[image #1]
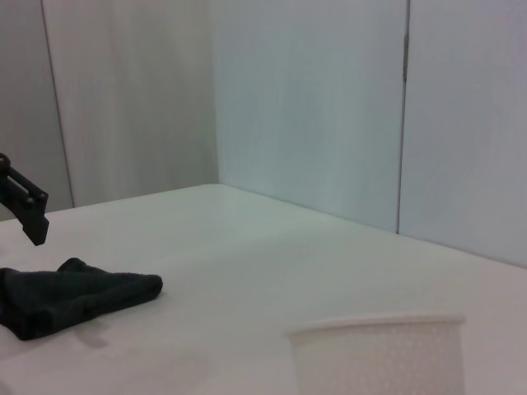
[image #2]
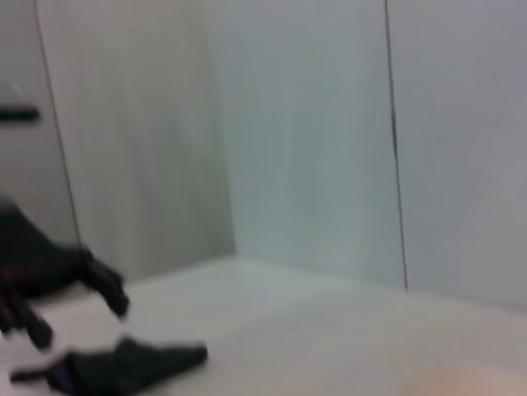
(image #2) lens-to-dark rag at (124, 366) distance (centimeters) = 46.8
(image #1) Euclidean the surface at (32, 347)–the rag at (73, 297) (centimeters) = 4.6
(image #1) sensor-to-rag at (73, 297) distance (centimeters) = 40.2
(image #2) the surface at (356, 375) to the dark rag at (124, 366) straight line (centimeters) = 21.5
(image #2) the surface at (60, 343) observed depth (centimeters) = 61.4
